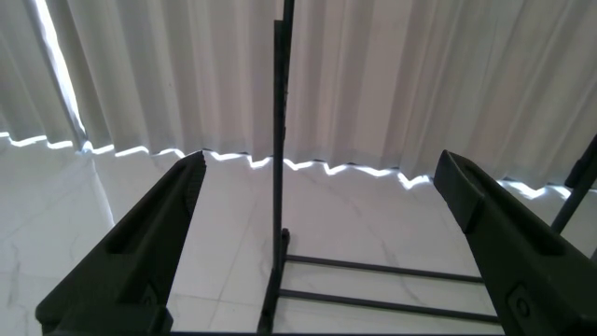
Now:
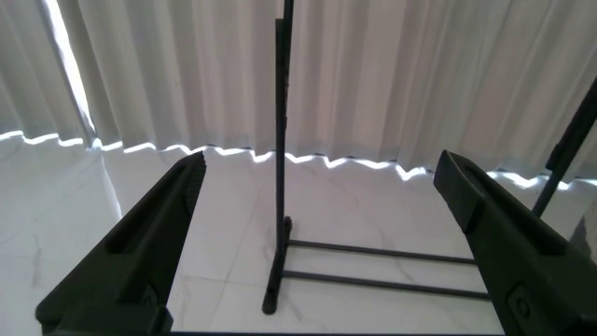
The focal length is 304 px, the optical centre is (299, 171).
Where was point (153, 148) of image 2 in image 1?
[146, 152]
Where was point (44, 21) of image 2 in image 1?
[30, 18]
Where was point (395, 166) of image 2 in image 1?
[398, 174]
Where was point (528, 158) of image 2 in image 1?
[536, 166]
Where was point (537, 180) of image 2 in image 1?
[545, 190]
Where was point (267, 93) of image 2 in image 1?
[265, 97]
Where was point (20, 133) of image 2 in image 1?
[7, 134]
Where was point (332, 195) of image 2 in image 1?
[332, 205]
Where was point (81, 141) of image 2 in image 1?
[71, 144]
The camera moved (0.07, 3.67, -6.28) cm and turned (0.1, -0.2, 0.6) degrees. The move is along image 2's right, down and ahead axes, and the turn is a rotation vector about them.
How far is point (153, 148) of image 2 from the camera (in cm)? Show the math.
Match in image 1: (146, 152)
Lens distortion: small
Corrected for the turn = (146, 152) rotated by (-0.1, 0.2, -0.6) degrees = (147, 154)
Shift in x = 147 - 153 = -6 px, too small to triangulate
Depth by eye ≈ 154.2 cm
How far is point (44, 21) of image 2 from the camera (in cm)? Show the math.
Match in image 1: (30, 18)
Lens distortion: too large to triangulate
Depth by eye ≈ 125.0 cm
